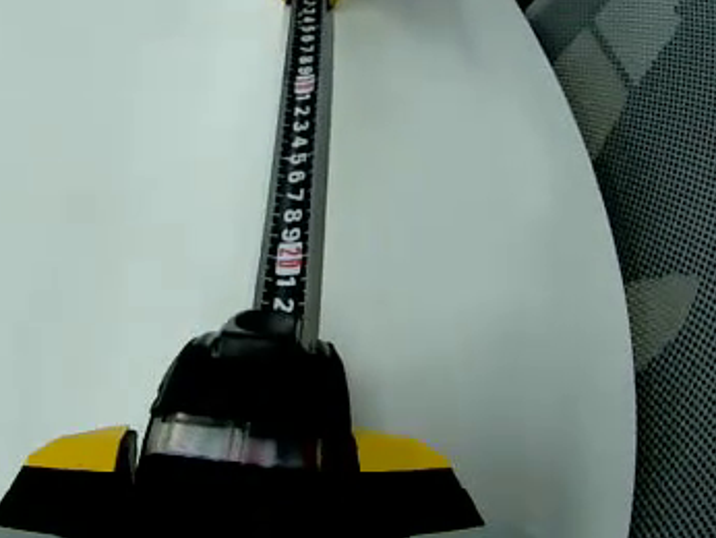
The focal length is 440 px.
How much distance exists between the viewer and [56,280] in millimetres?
164

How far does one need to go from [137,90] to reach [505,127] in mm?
218

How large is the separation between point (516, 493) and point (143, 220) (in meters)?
0.207

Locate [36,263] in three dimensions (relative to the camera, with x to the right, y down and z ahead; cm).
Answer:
(-14.9, 0.0, 16.5)

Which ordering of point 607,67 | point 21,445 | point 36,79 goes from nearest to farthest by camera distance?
1. point 21,445
2. point 36,79
3. point 607,67

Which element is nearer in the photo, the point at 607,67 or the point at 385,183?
the point at 385,183

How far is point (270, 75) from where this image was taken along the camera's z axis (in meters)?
0.231

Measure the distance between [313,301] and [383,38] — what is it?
0.183 m

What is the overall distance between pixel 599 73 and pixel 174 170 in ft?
0.959

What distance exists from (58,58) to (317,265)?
9.28 inches

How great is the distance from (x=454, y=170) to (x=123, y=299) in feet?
0.558

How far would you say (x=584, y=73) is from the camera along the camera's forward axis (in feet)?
0.887

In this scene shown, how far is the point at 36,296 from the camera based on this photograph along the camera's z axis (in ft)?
0.522

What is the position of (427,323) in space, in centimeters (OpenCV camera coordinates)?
(3.0, 2.3, 18.4)

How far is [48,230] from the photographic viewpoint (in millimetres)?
173

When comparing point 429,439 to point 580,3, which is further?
point 580,3

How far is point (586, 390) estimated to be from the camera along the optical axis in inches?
7.17

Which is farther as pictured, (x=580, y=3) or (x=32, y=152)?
(x=580, y=3)

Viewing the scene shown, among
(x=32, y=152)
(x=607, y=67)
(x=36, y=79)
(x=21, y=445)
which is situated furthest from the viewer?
(x=607, y=67)

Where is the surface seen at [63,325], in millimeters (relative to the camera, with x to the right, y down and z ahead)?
(-125, 27, 157)

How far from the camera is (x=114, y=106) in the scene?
0.689ft

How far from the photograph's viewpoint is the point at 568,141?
0.240 m

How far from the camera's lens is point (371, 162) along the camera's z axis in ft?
0.700
